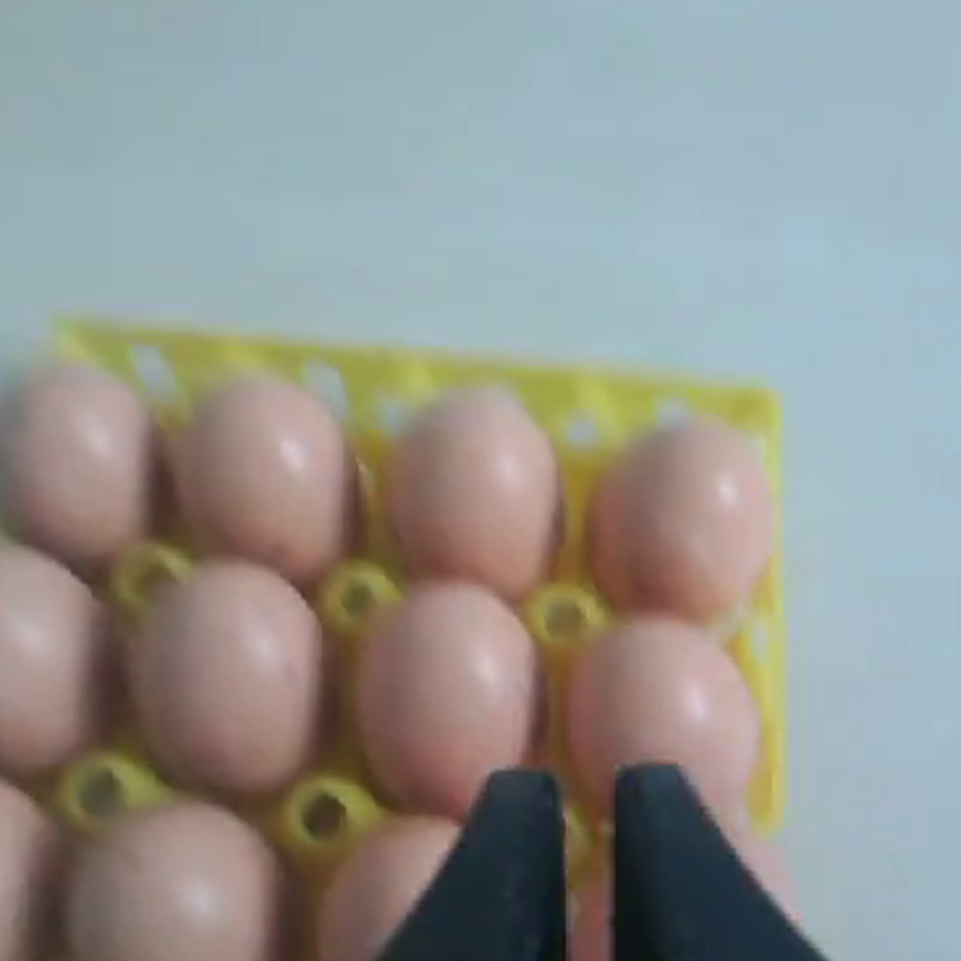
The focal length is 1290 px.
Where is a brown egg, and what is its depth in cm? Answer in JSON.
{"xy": [11, 645], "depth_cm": 26.6}
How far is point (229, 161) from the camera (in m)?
0.408
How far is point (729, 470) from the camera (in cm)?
28.3
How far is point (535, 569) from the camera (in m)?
0.293
